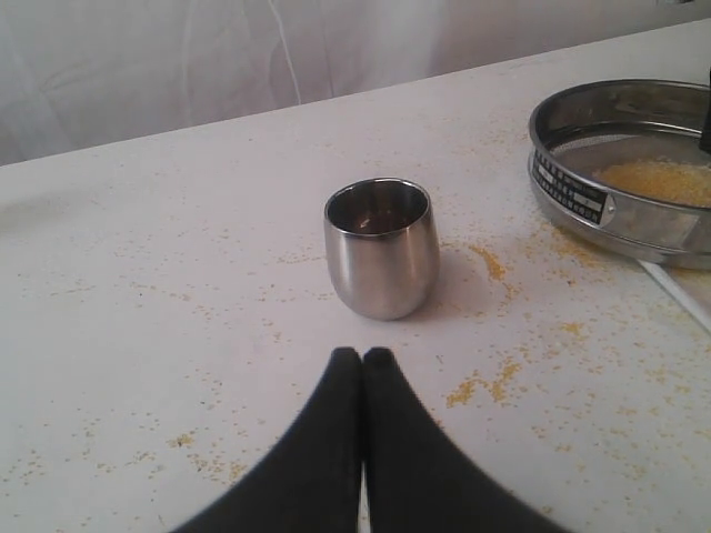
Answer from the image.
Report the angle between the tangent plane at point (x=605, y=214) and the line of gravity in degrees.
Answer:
3
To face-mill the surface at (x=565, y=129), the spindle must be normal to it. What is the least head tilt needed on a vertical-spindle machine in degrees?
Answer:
86
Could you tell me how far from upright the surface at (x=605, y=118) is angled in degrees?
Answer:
7
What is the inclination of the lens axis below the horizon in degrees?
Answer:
37
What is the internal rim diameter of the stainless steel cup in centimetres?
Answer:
6
